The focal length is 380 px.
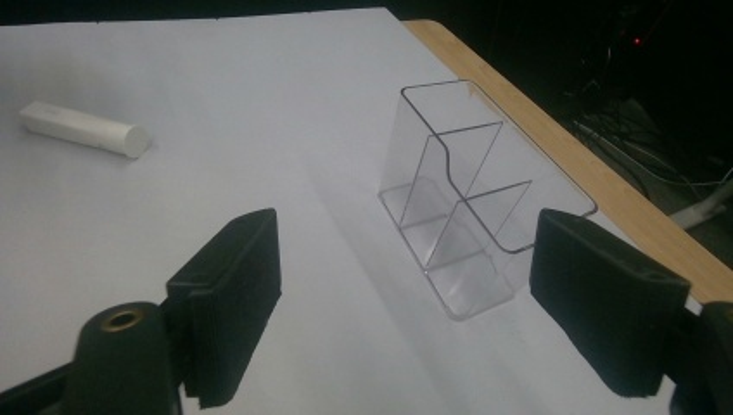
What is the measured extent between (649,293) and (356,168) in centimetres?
28.9

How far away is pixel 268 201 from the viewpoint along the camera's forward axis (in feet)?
0.99

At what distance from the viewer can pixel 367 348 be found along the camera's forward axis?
237 millimetres

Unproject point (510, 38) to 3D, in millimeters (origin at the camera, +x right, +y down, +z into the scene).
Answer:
(578, -674, 1497)

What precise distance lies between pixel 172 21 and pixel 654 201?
1.68 m

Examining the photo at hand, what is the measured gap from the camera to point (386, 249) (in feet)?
0.95

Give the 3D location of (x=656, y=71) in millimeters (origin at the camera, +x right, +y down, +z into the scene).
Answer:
(1262, -591, 1625)

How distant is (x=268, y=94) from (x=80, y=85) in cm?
17.4

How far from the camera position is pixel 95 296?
23.1cm

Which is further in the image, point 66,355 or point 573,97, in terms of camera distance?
point 573,97

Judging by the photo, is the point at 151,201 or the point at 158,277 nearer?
the point at 158,277

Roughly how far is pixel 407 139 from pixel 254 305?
0.649 ft

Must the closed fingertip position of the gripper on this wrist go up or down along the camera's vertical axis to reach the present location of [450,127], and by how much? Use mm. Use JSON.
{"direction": "up", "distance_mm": 64}

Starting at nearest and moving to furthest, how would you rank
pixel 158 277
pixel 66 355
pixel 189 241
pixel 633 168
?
pixel 66 355 → pixel 158 277 → pixel 189 241 → pixel 633 168

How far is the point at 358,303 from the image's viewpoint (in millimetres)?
256

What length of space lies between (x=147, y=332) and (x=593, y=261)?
0.262ft

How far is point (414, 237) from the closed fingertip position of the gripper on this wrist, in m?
0.17

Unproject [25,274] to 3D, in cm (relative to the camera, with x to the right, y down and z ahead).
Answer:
(-21.3, 4.2, 23.3)

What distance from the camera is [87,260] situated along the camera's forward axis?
0.24 metres

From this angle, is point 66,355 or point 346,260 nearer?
point 66,355

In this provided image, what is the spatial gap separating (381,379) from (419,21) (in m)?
0.57

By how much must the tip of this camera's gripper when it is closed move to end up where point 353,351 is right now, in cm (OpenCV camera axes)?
(-1.7, 8.4, 12.2)

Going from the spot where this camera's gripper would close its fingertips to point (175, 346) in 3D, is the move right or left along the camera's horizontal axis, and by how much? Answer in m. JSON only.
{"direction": "left", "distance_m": 0.040}

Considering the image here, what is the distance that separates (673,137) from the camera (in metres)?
1.56

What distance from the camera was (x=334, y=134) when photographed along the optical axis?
367 millimetres

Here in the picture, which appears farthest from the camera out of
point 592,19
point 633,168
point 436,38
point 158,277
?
point 633,168

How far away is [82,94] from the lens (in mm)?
346
